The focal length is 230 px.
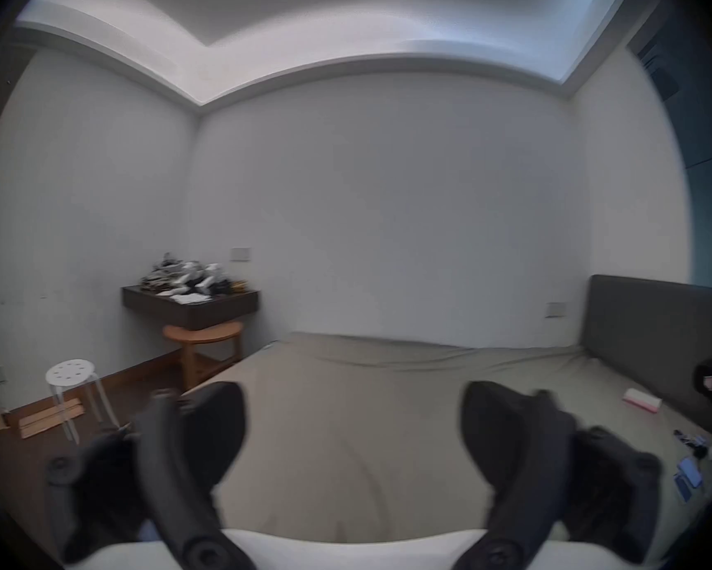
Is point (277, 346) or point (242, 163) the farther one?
point (242, 163)

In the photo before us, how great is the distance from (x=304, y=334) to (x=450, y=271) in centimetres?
96.8

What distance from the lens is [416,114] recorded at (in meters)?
1.203

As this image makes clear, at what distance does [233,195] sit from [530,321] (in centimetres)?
223.5

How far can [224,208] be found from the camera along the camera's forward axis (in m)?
1.548

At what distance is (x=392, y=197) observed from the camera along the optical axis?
1303mm

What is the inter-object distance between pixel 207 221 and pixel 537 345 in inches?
101.66

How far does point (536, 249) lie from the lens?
3.771 ft

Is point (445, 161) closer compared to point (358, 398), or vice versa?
point (358, 398)

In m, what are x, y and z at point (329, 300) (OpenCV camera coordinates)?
(-0.165, 0.096, 1.444)

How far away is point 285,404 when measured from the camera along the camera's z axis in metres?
0.721

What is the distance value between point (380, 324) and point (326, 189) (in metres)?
0.902

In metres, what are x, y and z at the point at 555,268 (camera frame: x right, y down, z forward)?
(1.259, -0.092, 1.129)

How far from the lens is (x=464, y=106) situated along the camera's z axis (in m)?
1.126

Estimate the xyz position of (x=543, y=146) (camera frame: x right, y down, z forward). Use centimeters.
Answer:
(125.5, -90.5, 104.2)

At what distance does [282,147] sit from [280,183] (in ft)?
0.920

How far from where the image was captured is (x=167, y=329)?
3.124 feet

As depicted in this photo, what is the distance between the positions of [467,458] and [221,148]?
7.770 ft

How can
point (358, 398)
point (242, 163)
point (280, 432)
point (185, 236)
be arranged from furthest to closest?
1. point (185, 236)
2. point (242, 163)
3. point (358, 398)
4. point (280, 432)

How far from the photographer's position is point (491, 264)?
122.6cm

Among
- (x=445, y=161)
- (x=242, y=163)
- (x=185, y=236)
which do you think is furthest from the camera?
(x=185, y=236)

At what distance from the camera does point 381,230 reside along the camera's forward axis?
1337mm
